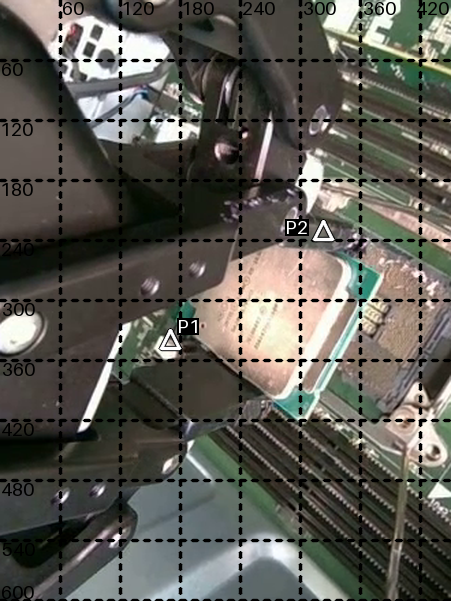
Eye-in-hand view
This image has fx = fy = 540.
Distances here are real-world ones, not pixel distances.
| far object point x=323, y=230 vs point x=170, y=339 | Point x=170, y=339. |
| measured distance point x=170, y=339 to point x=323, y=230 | 0.116 m. |
